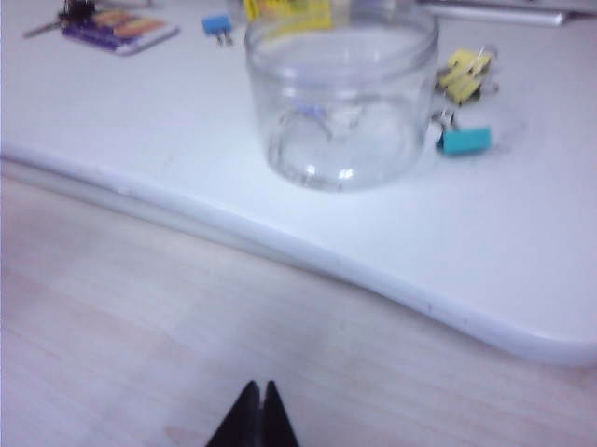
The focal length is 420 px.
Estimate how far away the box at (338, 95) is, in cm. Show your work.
True size ~ 9.4 cm
Edge pixels: (254, 95), (434, 95)
Size in the image = 434 - 254 = 180 px
Distance = focal length * true size / size in the image = 420 * 9.4 / 180 = 21.9 cm
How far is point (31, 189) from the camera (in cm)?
35.3
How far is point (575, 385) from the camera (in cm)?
20.4
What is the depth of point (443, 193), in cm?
22.1
